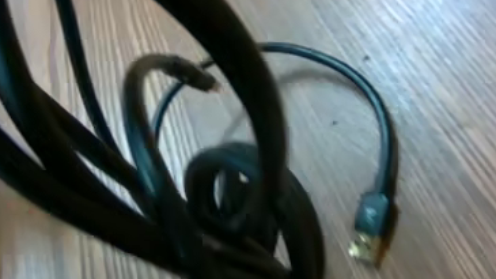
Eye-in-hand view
1. What is the length of the plug at (x=377, y=210) at its widest or tallest, whichever is longer (mm)?
32mm, roughly.
2. Edge to edge, how wide is the plug at (x=377, y=210) (mm)?
It measures about 17mm.
3. How far does the plug at (x=377, y=210) lie from the point of view of this shot (mm)?
It's roughly 207mm from the lens.
